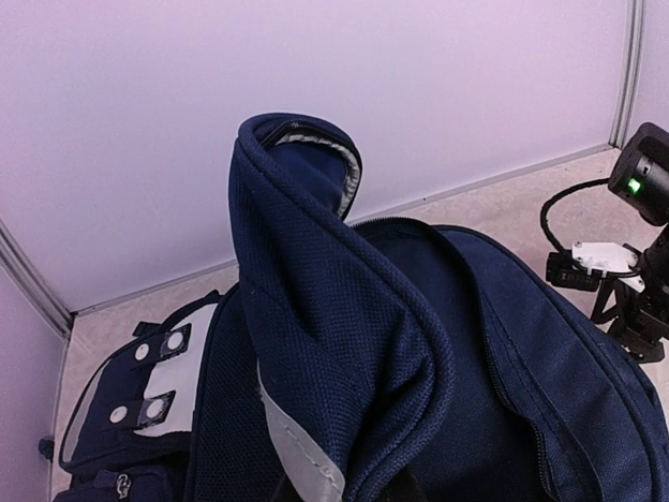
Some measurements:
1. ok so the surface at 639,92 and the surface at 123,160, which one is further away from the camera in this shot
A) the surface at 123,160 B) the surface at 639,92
B
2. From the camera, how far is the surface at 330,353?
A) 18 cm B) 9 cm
B
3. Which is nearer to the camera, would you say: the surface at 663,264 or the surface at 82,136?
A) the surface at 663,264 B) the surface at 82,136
A
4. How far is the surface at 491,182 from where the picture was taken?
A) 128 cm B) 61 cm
B
